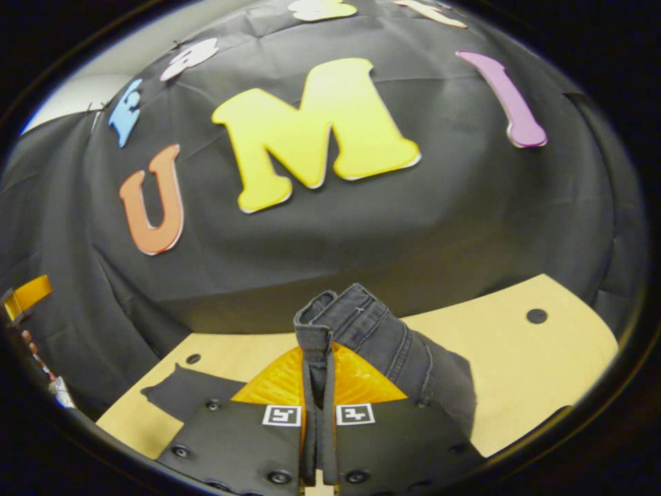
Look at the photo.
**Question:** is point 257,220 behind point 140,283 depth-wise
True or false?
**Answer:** False

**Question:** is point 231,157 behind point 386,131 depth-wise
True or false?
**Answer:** True

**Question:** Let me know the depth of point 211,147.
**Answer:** 37.7 centimeters

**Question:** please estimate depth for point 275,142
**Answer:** 35.8 centimeters

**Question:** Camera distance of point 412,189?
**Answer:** 35.8 centimeters

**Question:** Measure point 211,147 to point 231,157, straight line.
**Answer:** 6.3 centimeters

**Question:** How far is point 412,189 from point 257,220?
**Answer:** 30.2 centimeters

